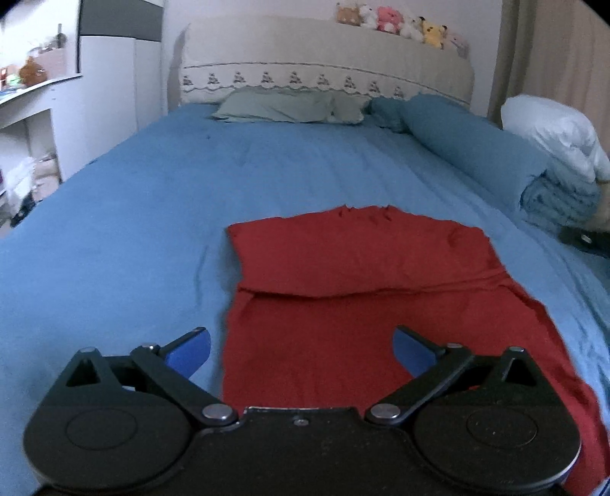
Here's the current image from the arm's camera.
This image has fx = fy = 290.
### Could you check which is nearer to the camera, the green pillow at column 282, row 109 or the surface at column 523, row 132?
The surface at column 523, row 132

### Are the camera and the rolled blue duvet at column 469, row 145 separated by more than 97 cm? True or false?
False

### The bed at column 160, row 229 or the red garment at column 343, row 290, farther from camera?
The bed

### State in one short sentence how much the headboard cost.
The photo doesn't show how much the headboard cost.

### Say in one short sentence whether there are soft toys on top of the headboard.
Yes, there are soft toys along the top of the headboard.

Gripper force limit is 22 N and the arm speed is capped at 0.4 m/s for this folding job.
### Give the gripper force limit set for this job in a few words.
22 N

### From the camera, how far is the pale headboard at column 328, row 73?
135 cm

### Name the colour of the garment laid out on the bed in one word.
Red

